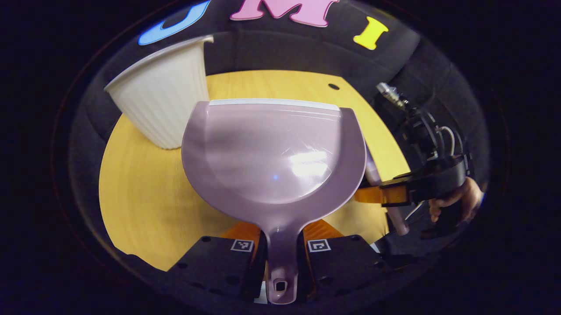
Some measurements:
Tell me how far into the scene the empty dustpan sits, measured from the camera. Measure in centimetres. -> 16.0
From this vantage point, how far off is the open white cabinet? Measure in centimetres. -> not in frame
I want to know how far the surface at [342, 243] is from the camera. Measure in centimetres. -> 7.0
